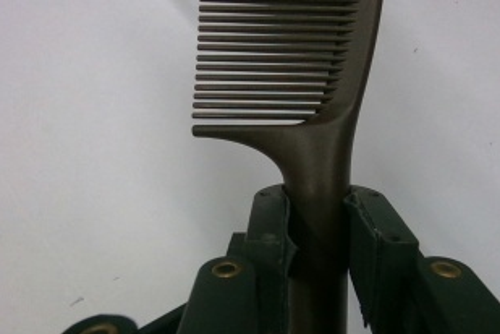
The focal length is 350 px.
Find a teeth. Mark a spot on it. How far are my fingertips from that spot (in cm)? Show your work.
Where the fingertips would meet: at (315, 214), depth: about 11.2 cm
Teeth: at (272, 44), depth: about 7.9 cm
Forward = object depth - fingertip depth = 7.9 - 11.2 = -3.3 cm
Right of the fingertips: about -1.2 cm
Down from the fingertips: about -4.0 cm
Total distance = sqrt(forward^2 + right^2 + down^2) = sqrt((-3.3)^2 + (-1.2)^2 + (-4.0)^2) = 5.3 cm
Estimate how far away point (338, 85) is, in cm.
7.9
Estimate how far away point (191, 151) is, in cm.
17.7
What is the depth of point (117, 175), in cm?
17.3
